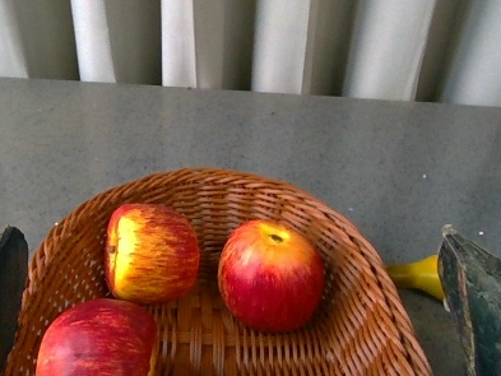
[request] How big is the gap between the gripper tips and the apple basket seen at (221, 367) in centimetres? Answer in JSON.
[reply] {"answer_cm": 25.6}
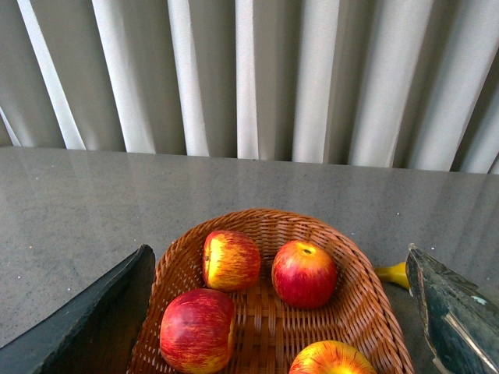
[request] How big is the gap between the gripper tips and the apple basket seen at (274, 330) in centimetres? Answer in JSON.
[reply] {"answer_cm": 25.6}
